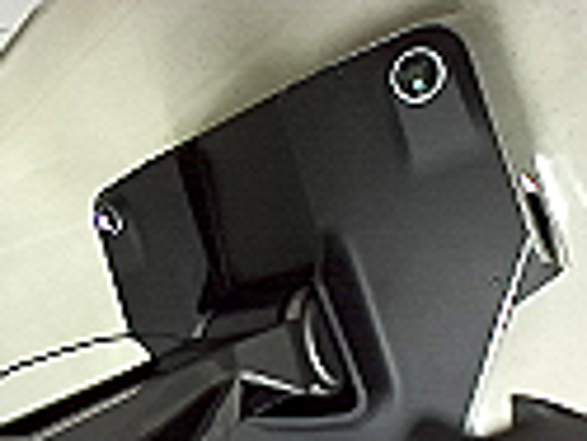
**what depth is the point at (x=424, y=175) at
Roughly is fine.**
Somewhere near 0.46 m.

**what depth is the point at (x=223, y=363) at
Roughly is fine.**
Somewhere near 0.34 m.

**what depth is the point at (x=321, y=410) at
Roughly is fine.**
Somewhere near 0.53 m.

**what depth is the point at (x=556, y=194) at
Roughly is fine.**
Somewhere near 0.65 m.

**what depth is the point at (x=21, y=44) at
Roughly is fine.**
Somewhere near 1.12 m.

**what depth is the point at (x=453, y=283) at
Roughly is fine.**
Somewhere near 0.46 m.

